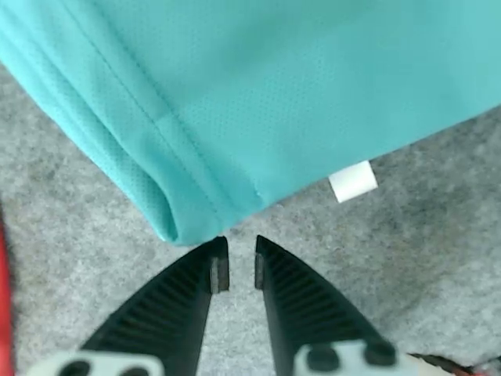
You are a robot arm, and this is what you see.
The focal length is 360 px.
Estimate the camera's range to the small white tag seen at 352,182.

12.6 centimetres.

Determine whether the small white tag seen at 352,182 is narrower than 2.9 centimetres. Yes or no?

Yes.

